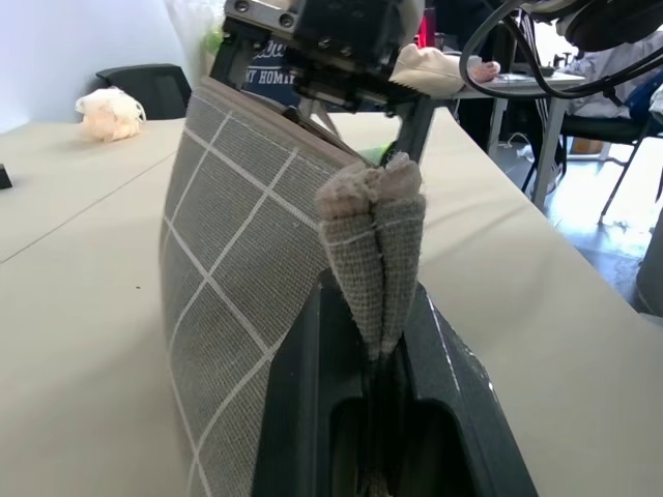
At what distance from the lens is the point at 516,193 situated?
1.193 feet

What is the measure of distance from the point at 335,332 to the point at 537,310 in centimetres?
19.4

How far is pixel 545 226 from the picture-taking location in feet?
1.011

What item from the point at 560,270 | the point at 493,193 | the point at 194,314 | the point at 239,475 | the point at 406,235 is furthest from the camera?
the point at 493,193

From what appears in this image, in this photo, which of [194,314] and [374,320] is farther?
[194,314]

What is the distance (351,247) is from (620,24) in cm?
30.5

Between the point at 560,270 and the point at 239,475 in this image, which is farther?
the point at 560,270

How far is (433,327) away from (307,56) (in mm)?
148

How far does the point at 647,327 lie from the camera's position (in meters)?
0.204

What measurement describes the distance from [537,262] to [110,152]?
1.751ft

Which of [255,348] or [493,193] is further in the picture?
[493,193]

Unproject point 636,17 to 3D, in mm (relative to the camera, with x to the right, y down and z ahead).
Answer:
(194, -150, 255)

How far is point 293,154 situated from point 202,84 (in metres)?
0.091

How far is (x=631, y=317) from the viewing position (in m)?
0.212

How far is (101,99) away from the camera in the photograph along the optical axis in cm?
57.5

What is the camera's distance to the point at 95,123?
1.902ft

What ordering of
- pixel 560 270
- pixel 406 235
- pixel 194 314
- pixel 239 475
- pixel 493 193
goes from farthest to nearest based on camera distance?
pixel 493 193
pixel 560 270
pixel 194 314
pixel 239 475
pixel 406 235

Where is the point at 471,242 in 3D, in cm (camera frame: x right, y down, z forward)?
(10.1, -0.8, 28.9)

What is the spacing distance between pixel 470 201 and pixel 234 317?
0.925ft

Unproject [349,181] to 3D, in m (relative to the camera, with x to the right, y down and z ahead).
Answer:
(0.003, -0.011, 0.062)

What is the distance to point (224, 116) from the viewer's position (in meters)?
0.162

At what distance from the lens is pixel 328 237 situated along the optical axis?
0.205ft

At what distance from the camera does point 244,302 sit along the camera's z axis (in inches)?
4.80
